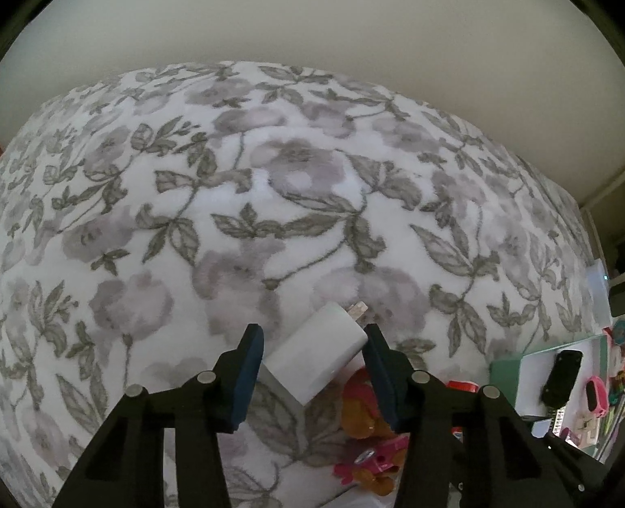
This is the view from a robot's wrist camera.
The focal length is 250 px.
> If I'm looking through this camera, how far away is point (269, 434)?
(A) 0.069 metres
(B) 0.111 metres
(B)
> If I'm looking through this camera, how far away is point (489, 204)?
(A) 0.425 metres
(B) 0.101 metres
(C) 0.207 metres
(C)
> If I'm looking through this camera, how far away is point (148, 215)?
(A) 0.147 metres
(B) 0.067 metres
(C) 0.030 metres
(A)
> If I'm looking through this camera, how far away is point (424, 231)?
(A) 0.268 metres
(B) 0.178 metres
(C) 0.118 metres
(B)
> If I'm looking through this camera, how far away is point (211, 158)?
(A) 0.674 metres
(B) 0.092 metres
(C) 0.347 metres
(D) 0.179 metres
(D)
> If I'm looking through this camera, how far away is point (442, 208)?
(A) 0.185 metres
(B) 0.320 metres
(A)
